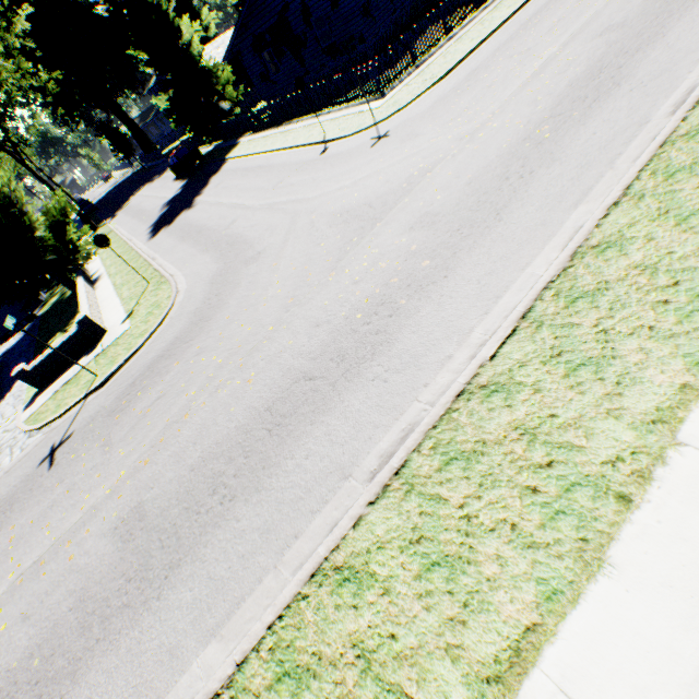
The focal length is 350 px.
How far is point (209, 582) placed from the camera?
453cm

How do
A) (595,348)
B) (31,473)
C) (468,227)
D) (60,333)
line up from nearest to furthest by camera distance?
1. (595,348)
2. (468,227)
3. (31,473)
4. (60,333)

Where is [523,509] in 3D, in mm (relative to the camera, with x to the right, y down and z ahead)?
(1665, 1529, 3340)

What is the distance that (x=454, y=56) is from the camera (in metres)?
14.2

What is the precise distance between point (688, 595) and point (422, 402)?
2868 millimetres

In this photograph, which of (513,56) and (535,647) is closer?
(535,647)

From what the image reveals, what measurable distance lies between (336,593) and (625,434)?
3277mm

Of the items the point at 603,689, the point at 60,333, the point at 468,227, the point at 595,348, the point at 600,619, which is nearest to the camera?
the point at 603,689

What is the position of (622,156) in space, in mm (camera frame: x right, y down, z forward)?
(4669, -3303, 5988)

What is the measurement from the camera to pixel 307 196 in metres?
12.0

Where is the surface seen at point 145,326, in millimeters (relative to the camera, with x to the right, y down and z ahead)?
(-6497, -749, 11148)

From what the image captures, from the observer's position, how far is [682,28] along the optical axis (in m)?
7.67

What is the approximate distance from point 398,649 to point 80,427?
30.9ft

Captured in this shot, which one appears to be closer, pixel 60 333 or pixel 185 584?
pixel 185 584

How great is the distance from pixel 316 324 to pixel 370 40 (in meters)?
24.9

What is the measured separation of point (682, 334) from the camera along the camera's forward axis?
366 centimetres

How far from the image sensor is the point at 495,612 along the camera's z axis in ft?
9.75

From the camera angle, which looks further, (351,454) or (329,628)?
(351,454)

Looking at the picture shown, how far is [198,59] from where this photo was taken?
25.6m

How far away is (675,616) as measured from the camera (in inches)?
98.9

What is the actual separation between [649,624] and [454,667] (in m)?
1.49

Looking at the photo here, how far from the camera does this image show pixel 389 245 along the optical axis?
25.0 feet

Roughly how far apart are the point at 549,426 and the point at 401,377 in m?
2.05
